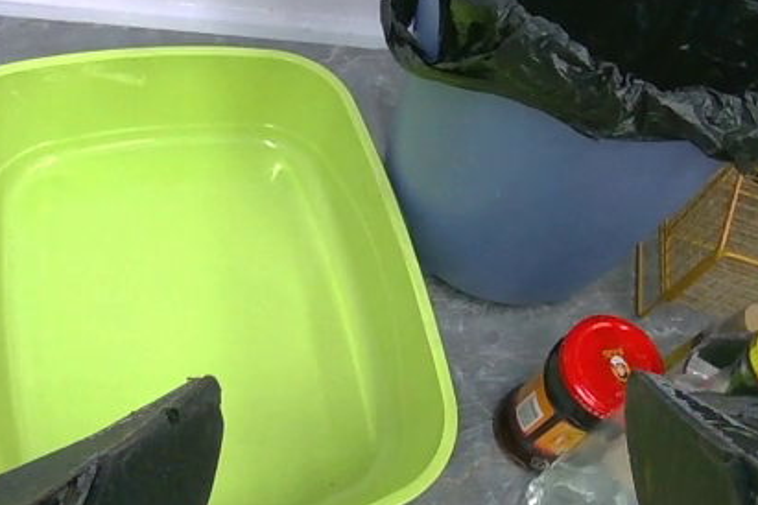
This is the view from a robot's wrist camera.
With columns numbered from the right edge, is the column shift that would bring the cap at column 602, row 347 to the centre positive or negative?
positive
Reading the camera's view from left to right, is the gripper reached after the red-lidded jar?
no
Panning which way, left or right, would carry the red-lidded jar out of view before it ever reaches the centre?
left
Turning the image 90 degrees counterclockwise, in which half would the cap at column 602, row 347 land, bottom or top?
top
